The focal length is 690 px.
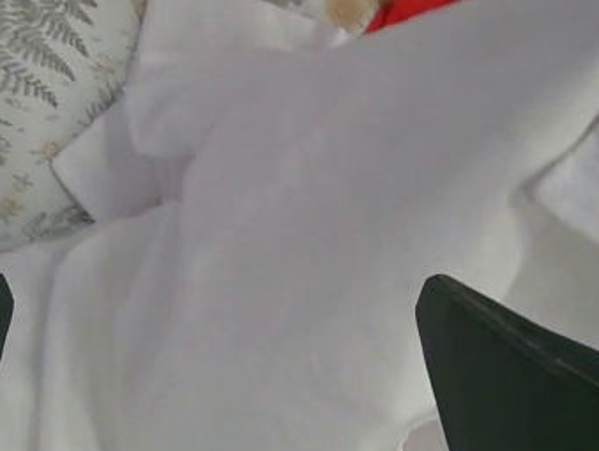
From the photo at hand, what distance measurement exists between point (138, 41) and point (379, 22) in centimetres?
17.4

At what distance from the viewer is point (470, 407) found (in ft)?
0.41

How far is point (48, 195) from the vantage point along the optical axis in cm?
38.1

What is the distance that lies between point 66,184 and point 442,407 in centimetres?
29.4

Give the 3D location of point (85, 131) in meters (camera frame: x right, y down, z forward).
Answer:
(-0.126, -0.055, 0.394)

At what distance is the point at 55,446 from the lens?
0.36m

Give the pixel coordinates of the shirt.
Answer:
(331,301)

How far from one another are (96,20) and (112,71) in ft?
0.11

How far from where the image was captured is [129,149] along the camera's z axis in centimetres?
38.7

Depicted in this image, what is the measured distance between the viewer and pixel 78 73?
398mm

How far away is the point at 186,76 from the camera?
0.41 m

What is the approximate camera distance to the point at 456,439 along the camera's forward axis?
132mm

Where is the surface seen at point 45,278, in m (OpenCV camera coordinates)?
(-0.136, 0.028, 0.356)

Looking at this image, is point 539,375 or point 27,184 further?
point 27,184

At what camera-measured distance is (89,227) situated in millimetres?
373

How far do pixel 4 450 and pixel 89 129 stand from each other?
0.18 m
